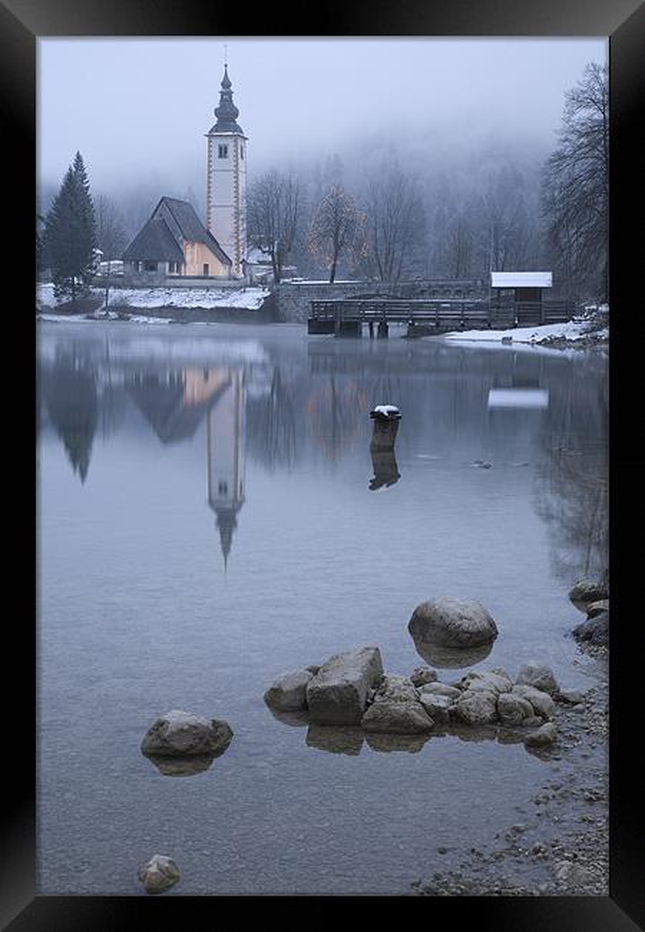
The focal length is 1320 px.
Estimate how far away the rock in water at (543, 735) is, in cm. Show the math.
Edges: (526, 746), (557, 726)
Physical span ≈ 16.0 cm
Span in the image = √((557 - 526)² + (746 - 726)²) = 37 px
Depth = focal length × physical span / span in the image = 1320 × 16.0 / 37 = 570.8 cm
